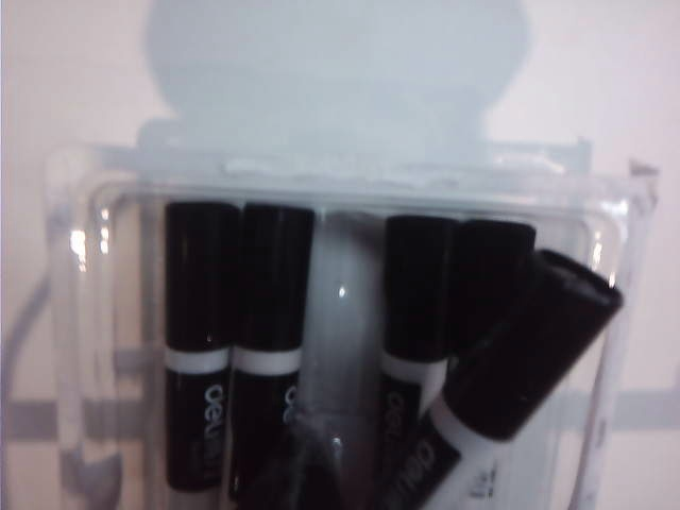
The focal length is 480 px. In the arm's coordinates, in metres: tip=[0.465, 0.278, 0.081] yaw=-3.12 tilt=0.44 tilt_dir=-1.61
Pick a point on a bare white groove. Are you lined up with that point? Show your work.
Bare white groove: pixel (342, 308)
Going straight down, the gripper lands at: (309, 388)
Error right in the picture: about 0.007 m
Error up in the picture: about 0.021 m
Picture right, in the arm's axes = (cos(yaw), sin(yaw)) = (cos(-3.12), sin(-3.12)) = (-1.000, -0.022)
Picture up, in the arm's axes = (-sin(yaw), cos(yaw)) = (0.022, -1.000)
Move = error right * picture right + error up * picture up = 0.007 * (-1.000, -0.022) + 0.021 * (0.022, -1.000) = (-0.007, -0.021) m
Target = tip + move = (0.465, 0.278) + (-0.007, -0.021) = (0.458, 0.257) m
Length of the move = sqrt((-0.007)^2 + (-0.021)^2) = 0.022 m
Lined up (within 0.02 m)? 0.022 >= 0.02, so no
